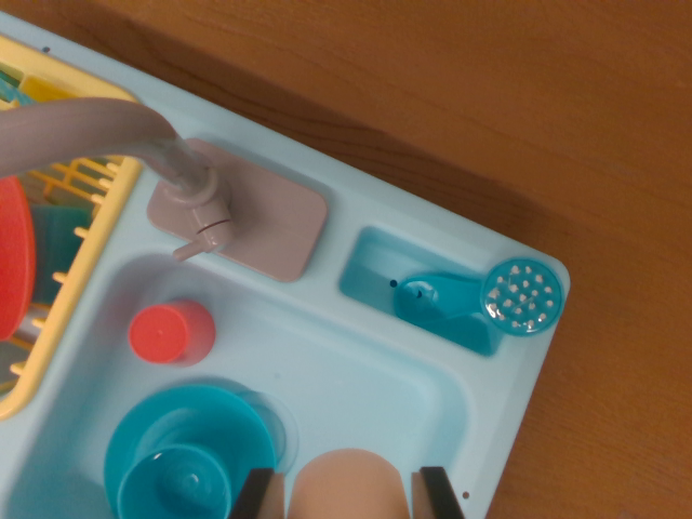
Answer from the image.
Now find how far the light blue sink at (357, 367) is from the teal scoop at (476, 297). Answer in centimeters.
approx. 9.3cm
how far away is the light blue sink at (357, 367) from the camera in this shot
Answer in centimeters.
approx. 40.7cm
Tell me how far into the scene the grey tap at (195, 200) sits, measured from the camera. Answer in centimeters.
approx. 29.0cm
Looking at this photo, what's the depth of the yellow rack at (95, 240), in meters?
approx. 0.336m
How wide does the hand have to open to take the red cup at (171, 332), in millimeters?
approx. 31mm
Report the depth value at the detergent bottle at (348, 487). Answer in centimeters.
approx. 15.0cm
